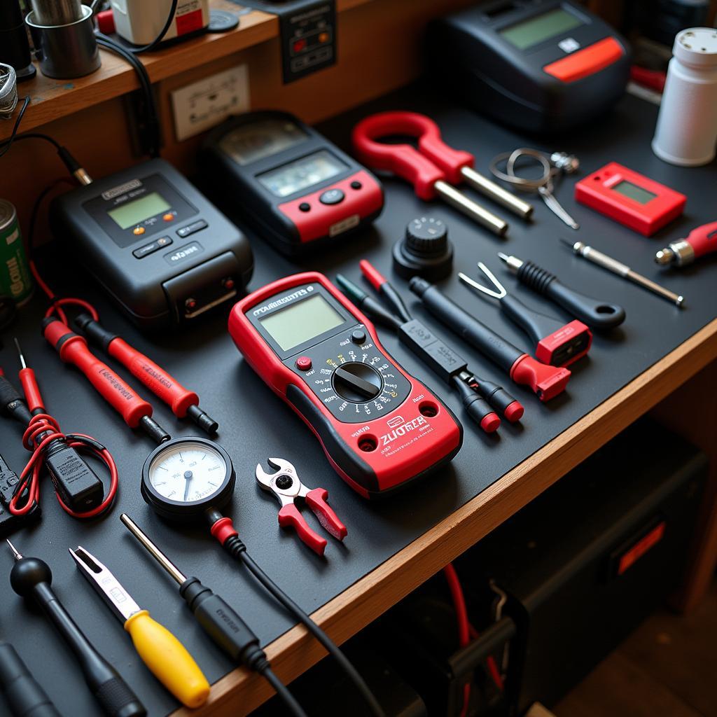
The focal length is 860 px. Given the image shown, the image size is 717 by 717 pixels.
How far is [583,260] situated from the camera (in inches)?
42.6

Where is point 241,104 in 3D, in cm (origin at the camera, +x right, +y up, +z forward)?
(-17, 36, 123)

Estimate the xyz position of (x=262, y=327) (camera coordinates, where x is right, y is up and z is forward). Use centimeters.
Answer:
(-10, 3, 92)

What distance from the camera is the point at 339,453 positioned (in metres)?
0.81

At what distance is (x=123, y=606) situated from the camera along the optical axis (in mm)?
736

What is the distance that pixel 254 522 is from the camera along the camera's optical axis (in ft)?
2.65

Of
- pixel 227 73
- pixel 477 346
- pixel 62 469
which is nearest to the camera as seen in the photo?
pixel 62 469

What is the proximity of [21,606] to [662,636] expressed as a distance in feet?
3.59

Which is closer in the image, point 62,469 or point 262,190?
point 62,469

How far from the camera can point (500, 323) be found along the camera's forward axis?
1003mm

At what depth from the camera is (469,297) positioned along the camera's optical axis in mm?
1035

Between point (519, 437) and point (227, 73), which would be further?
point (227, 73)

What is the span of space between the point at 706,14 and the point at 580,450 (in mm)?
899

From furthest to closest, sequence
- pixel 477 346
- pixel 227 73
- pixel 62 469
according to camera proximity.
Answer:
1. pixel 227 73
2. pixel 477 346
3. pixel 62 469

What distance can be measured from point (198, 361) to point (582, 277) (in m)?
0.47

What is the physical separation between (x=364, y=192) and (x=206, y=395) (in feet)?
1.12

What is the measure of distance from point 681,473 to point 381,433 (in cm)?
58

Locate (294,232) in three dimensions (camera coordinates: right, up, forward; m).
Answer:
(-0.08, 0.15, 1.05)

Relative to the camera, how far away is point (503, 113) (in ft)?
4.21

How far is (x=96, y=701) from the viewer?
69 centimetres

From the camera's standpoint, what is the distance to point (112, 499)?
0.82m

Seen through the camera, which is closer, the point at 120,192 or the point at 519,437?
the point at 519,437

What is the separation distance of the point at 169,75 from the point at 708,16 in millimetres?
999
